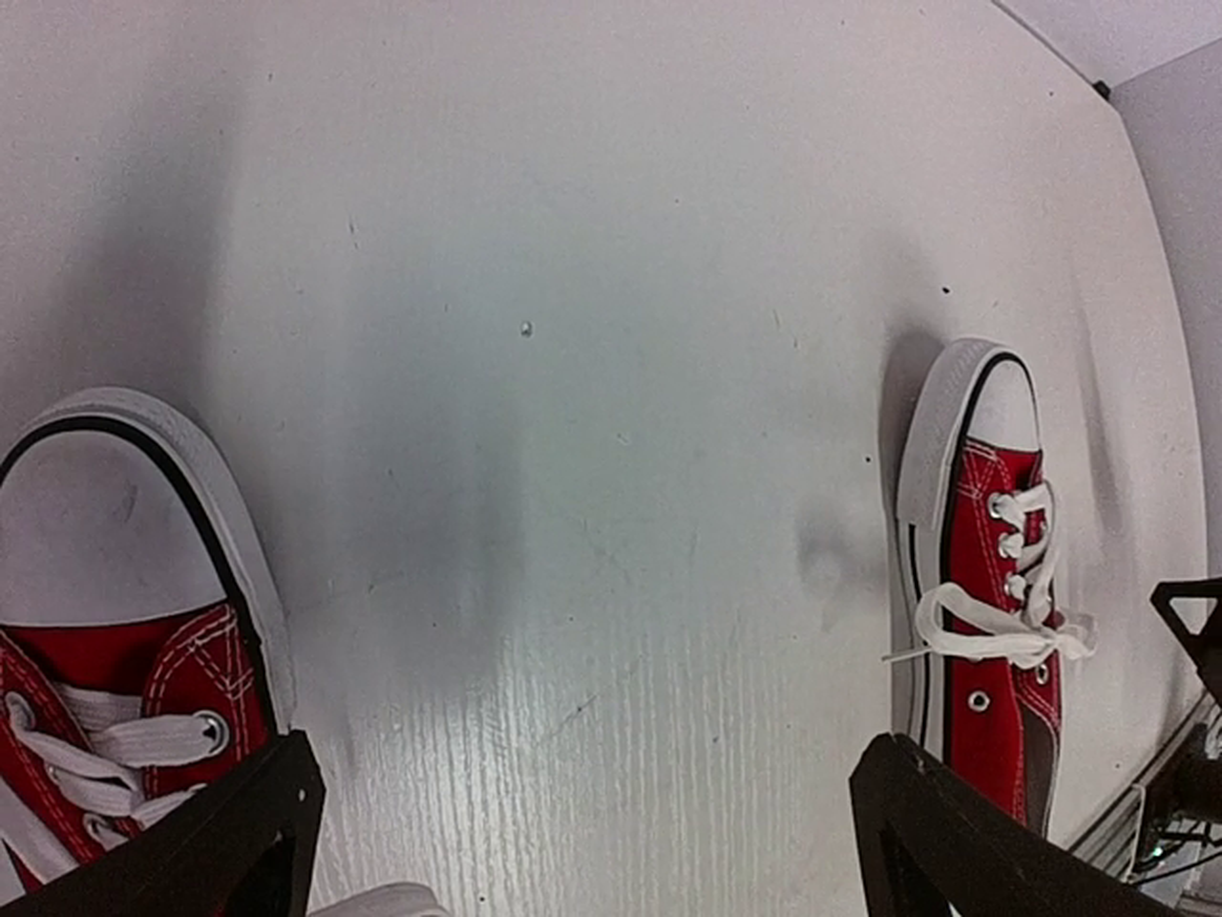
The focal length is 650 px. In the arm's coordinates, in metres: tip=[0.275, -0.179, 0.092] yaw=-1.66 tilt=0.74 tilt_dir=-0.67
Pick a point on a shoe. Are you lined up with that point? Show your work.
Shoe: at (146, 677)
Going straight down, the gripper lands at: (452, 674)
Error right in the image ≈ -0.077 m
Error up in the image ≈ 0.007 m
Image right, in the arm's axes = (cos(yaw), sin(yaw)) = (cos(-1.66), sin(-1.66)) = (-0.089, -0.996)
Image up, in the arm's axes = (-sin(yaw), cos(yaw)) = (0.996, -0.089)
Move = error right · image right + error up · image up = -0.077 · (-0.089, -0.996) + 0.007 · (0.996, -0.089) = (0.014, 0.076) m
Target = tip + move = (0.275, -0.179) + (0.014, 0.076) = (0.289, -0.103) m
Distance to move = √(0.014² + 0.076²) = 0.077 m
Lined up (within 0.02 m)? 0.077 ≥ 0.02, so no
